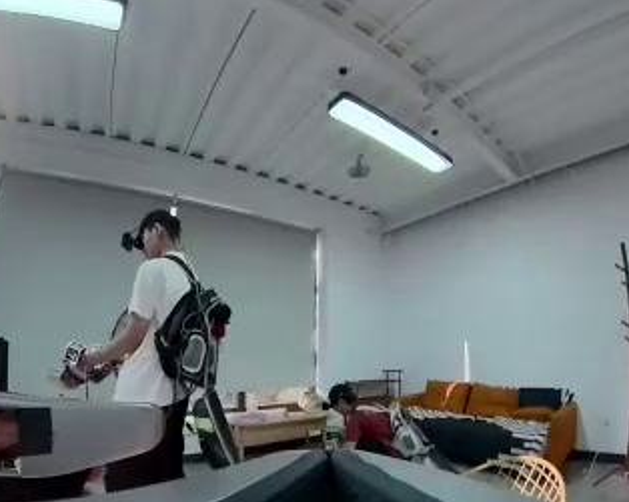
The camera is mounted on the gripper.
Say whether the surface at (437, 101) is located less than 4 ft from the camera that shot this. Return JSON. Answer: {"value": false}
Say whether the surface at (399, 323) is located less than 5 ft from the camera that shot this. Return JSON. Answer: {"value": false}
Say whether the surface at (303, 181) is located less than 8.3 ft from the camera that shot this. Return JSON. Answer: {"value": false}
Say whether the surface at (97, 187) is located less than 6.6 ft from the camera that shot this. Return JSON. Answer: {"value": false}
Say whether the surface at (317, 281) is located less than 20 ft from the camera that shot this. Return JSON. Answer: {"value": true}
